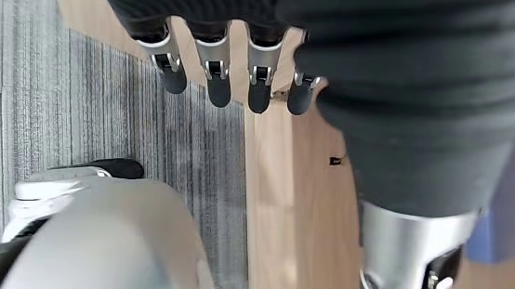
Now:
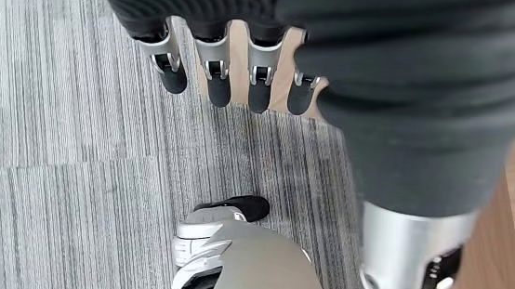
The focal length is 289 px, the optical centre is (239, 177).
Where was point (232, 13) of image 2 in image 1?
on the gripper
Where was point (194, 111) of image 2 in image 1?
[60, 47]
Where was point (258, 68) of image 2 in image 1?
on the gripper
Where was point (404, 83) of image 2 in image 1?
on the gripper
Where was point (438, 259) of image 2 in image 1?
on the gripper
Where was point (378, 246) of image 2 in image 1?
on the gripper
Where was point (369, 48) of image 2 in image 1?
on the gripper
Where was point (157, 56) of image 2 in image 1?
on the gripper
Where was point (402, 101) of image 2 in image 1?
on the gripper
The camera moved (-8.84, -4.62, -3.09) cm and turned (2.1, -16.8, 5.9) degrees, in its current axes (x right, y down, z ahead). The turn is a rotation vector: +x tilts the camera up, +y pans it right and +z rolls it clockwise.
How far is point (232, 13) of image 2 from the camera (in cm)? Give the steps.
In image 1: it moves with the camera, so can't triangulate
Estimated depth ≈ 7.6 cm
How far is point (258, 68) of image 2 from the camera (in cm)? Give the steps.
In image 1: it moves with the camera, so can't triangulate
Estimated depth ≈ 15.2 cm
